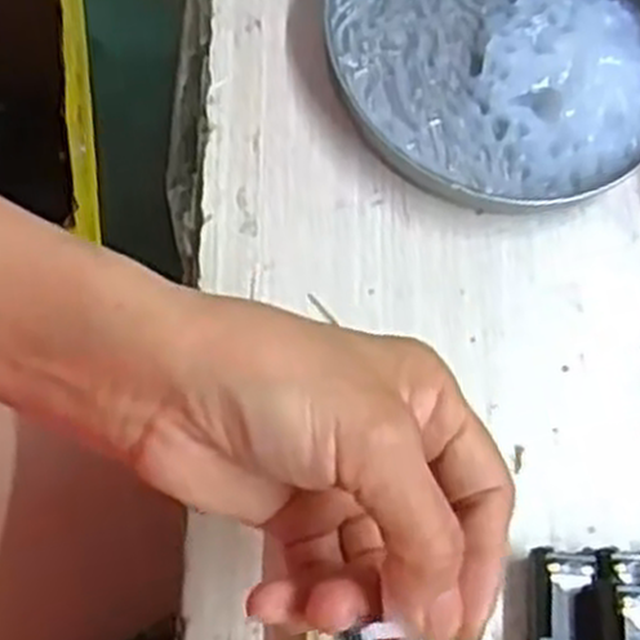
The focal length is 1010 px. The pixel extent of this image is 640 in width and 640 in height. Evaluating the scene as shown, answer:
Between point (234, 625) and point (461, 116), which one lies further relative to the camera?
point (461, 116)

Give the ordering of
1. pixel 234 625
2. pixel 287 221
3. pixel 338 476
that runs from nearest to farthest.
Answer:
pixel 338 476 → pixel 234 625 → pixel 287 221

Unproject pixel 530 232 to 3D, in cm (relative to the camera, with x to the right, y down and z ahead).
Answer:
(8.2, -3.4, 39.0)

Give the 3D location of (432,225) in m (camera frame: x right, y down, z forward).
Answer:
(0.044, -0.037, 0.388)

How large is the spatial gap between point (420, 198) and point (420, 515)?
0.592 ft

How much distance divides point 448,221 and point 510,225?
0.080ft

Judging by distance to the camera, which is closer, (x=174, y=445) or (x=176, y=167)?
(x=174, y=445)

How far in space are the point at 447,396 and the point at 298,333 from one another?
0.149 feet

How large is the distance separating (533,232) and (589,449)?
8.6 centimetres

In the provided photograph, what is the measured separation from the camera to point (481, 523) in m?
0.261

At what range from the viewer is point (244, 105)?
0.387m

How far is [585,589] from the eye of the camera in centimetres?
33.7

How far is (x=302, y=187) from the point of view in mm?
382

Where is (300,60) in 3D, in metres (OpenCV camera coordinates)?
(-0.008, -0.104, 0.398)

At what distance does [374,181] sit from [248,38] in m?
0.077

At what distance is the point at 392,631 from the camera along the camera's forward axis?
0.250 meters

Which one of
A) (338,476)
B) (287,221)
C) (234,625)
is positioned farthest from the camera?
(287,221)

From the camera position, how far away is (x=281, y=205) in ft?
1.240

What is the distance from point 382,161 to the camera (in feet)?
1.281

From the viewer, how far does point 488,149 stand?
396 mm

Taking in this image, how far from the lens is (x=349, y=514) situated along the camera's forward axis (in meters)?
0.280

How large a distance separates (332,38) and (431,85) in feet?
0.146
